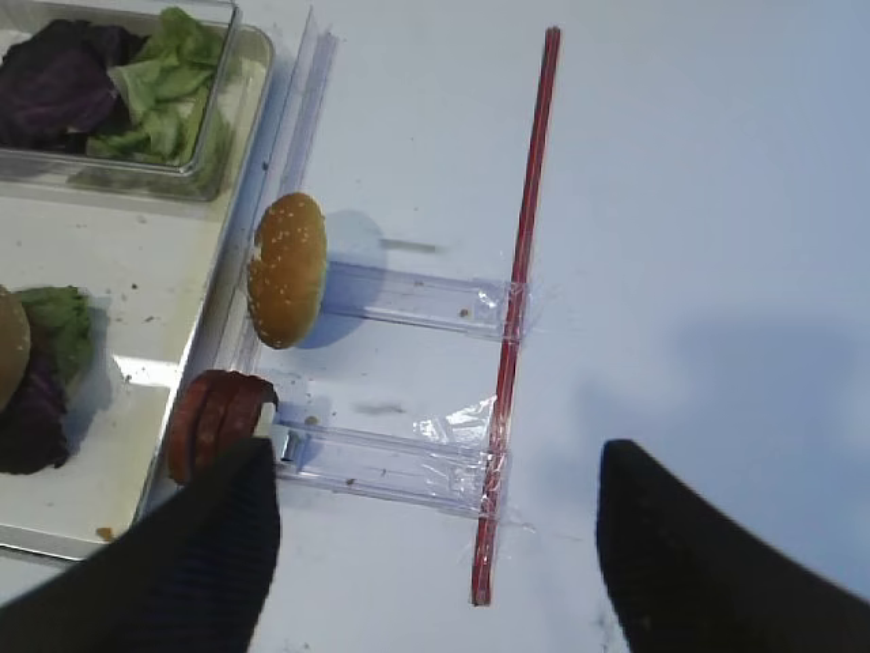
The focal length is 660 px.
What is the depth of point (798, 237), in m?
0.44
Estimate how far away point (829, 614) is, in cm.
6.7
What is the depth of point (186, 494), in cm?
9.5
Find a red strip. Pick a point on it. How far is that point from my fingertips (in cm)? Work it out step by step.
Where the fingertips would meet: pixel (437, 489), depth ≈ 11.9 cm
Red strip: pixel (484, 550), depth ≈ 38.3 cm
Ahead = object depth − fingertip depth = 38.3 − 11.9 = 26.4 cm
Right of the fingertips ≈ 2.7 cm
Down from the fingertips ≈ 10.7 cm
Straight-line distance = √(ahead² + right² + down²) = √(26.4² + 2.7² + 10.7²) = 28.6 cm
